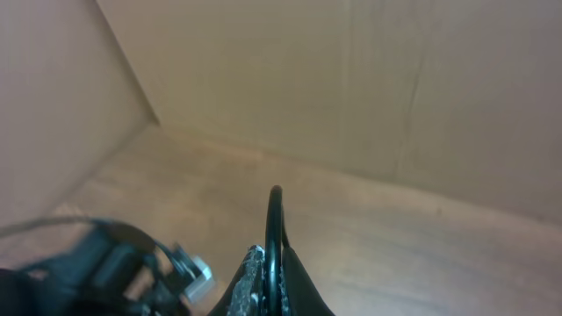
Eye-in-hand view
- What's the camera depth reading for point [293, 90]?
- Looks like 0.664 m.
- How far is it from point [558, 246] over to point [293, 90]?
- I'd say 0.617 m.
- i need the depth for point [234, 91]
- Close to 0.754 m.
